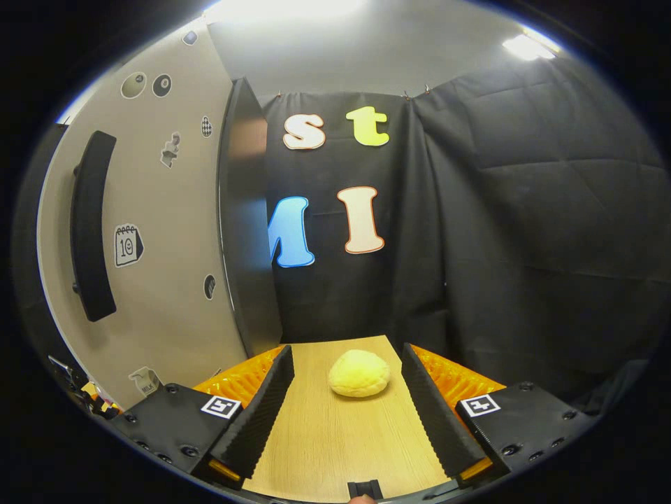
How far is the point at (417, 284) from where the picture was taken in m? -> 0.854 m
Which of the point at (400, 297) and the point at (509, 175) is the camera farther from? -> the point at (400, 297)
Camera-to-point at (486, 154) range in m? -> 0.595 m
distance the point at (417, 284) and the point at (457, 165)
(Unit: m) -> 0.574 m
